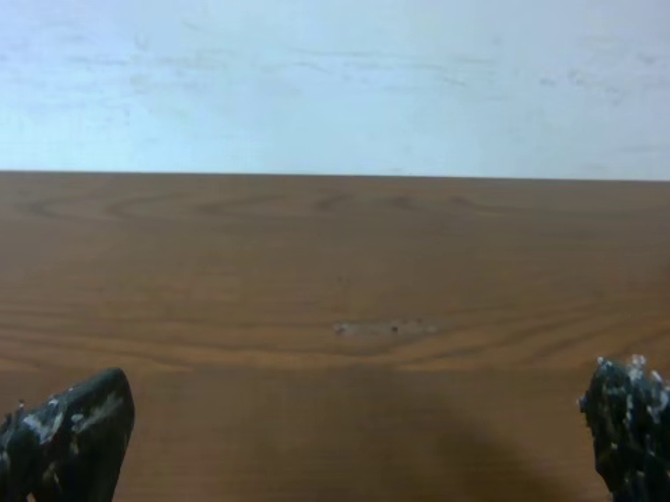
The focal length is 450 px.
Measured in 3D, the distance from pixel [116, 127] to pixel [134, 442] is 440 mm.
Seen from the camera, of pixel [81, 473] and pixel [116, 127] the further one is pixel [116, 127].
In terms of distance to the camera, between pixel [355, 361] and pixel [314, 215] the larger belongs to pixel [314, 215].
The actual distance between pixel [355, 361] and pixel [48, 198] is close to 435 mm.
